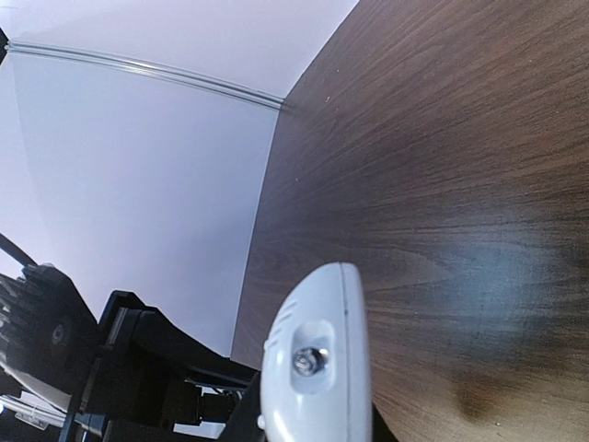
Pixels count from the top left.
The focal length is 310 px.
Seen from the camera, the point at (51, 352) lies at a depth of 0.08 m.
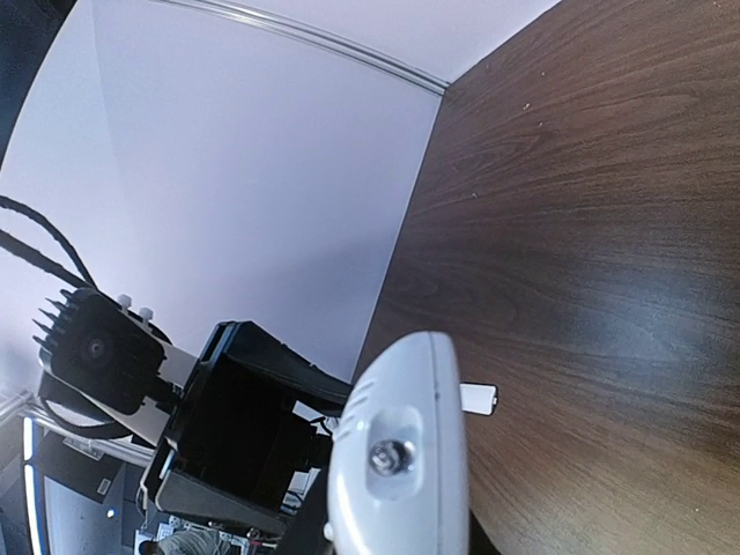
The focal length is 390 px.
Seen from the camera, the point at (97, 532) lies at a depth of 3.37 m.
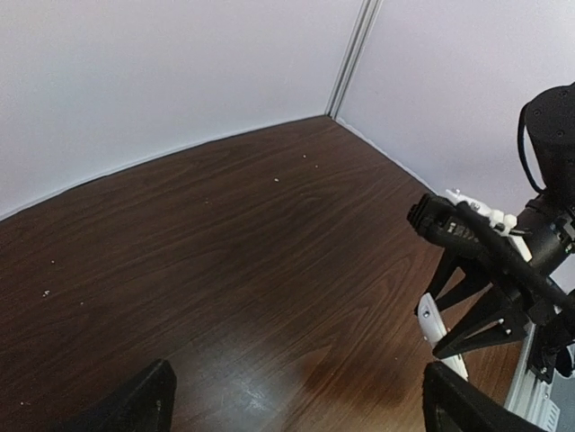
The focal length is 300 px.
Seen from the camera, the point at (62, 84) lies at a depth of 0.32 m.
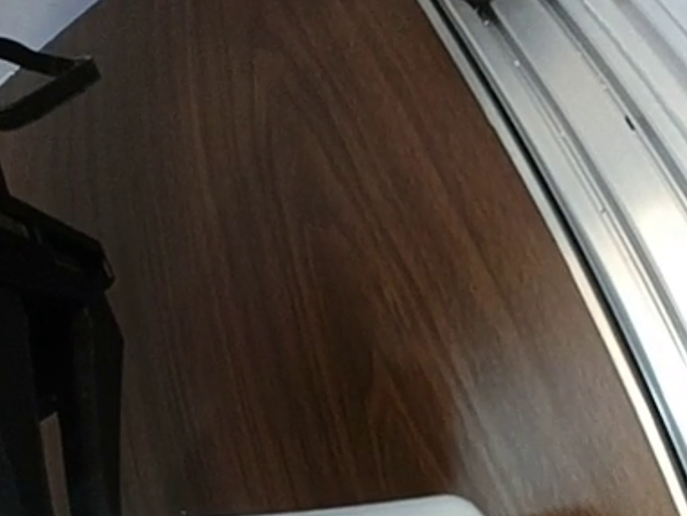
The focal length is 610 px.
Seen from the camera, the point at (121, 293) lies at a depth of 0.32 m.
